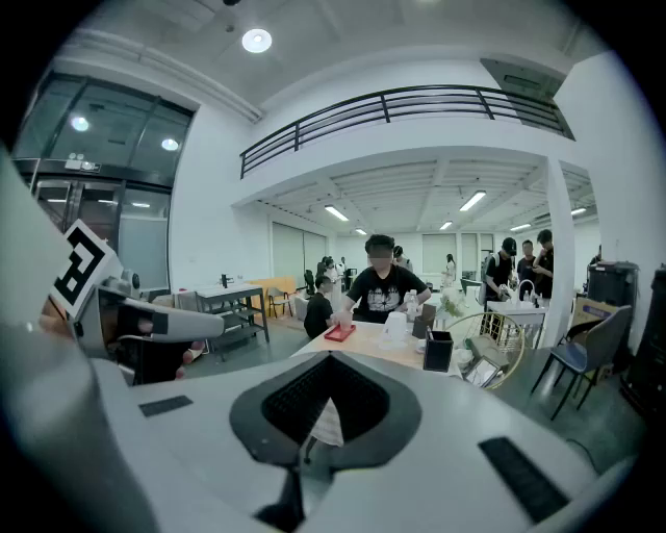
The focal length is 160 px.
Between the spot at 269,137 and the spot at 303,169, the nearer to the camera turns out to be the spot at 303,169.
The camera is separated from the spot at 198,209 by two hundred eighteen centimetres.
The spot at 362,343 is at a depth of sixty-eight centimetres.
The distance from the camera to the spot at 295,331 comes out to two hundred twenty-eight centimetres.
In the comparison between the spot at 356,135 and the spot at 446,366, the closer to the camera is the spot at 446,366.
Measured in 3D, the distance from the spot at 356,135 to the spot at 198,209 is two hundred eighty-four centimetres.
